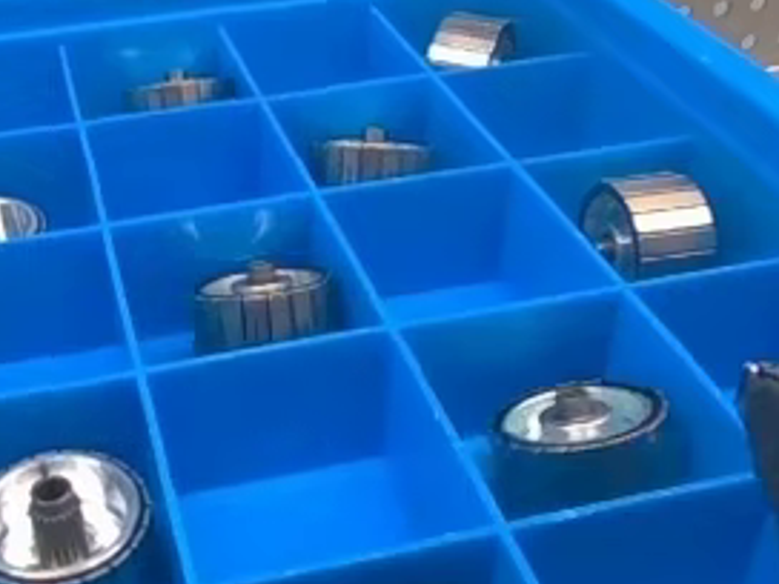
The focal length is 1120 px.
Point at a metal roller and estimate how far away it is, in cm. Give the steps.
Location: (264, 302)
Edge pixels: (196, 312), (332, 290)
Size in the image = √((332 − 196)² + (312 − 290)²) = 138 px
Actual size ≈ 3.1 cm
Distance = focal length × actual size ÷ size in the image = 1120 × 3.1 ÷ 138 = 25.2 cm
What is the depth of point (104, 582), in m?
0.197
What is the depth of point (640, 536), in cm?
19.6
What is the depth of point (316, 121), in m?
0.323
